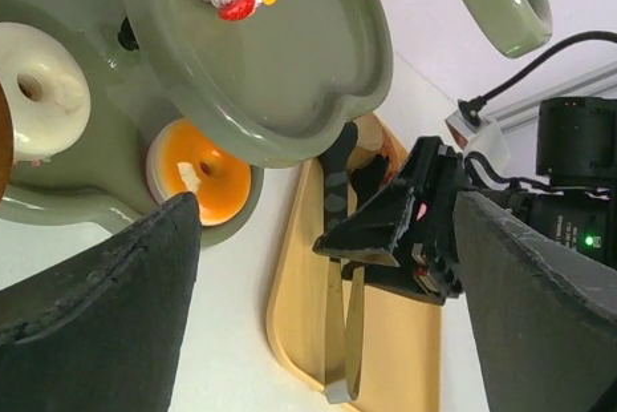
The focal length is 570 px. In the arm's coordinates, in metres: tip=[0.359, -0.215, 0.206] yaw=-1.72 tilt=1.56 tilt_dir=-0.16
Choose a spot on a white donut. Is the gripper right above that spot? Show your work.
White donut: at (35, 67)
Spot straight below the gripper: (97, 300)
Offset right in the picture ≈ -0.032 m
Offset up in the picture ≈ 0.127 m
Picture right, in the arm's axes = (cos(yaw), sin(yaw)) = (cos(-1.72), sin(-1.72)) = (-0.149, -0.989)
Picture up, in the arm's axes = (-sin(yaw), cos(yaw)) = (0.989, -0.149)
Move = offset right × picture right + offset up × picture up = -0.032 × (-0.149, -0.989) + 0.127 × (0.989, -0.149) = (0.130, 0.013) m
New position = tip + move = (0.359, -0.215) + (0.130, 0.013) = (0.489, -0.202) m
Distance to move = √(0.130² + 0.013²) = 0.131 m
Lined up (within 0.02 m)? 0.131 ≥ 0.02, so no
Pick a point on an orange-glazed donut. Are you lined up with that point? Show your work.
Orange-glazed donut: at (191, 166)
Spot straight below the gripper: (97, 300)
Offset right in the picture ≈ 0.071 m
Offset up in the picture ≈ 0.123 m
Picture right, in the arm's axes = (cos(yaw), sin(yaw)) = (cos(-1.72), sin(-1.72)) = (-0.149, -0.989)
Picture up, in the arm's axes = (-sin(yaw), cos(yaw)) = (0.989, -0.149)
Move = offset right × picture right + offset up × picture up = 0.071 × (-0.149, -0.989) + 0.123 × (0.989, -0.149) = (0.111, -0.089) m
New position = tip + move = (0.359, -0.215) + (0.111, -0.089) = (0.470, -0.304) m
Distance to move = √(0.111² + (-0.089)²) = 0.142 m
Lined up (within 0.02 m)? 0.142 ≥ 0.02, so no
